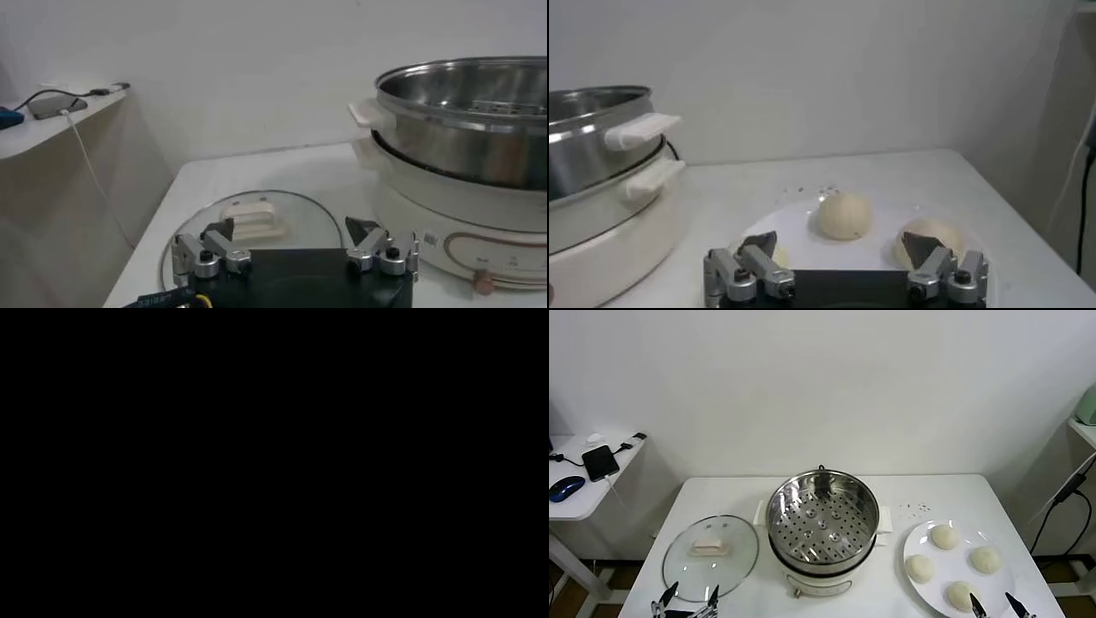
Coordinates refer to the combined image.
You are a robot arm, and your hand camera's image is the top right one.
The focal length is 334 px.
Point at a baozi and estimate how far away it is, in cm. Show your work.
Position in the image: (845, 215)
Endpoints: (818, 216), (872, 216)
Apparent size = 872 - 818 = 54 px
Physical size ≈ 7.9 cm
Distance = focal length * physical size / apparent size = 334 * 7.9 / 54 = 48.9 cm
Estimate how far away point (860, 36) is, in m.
0.652
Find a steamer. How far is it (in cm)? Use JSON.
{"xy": [573, 134], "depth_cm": 31.8}
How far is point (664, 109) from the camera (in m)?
0.725
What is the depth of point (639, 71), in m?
0.699
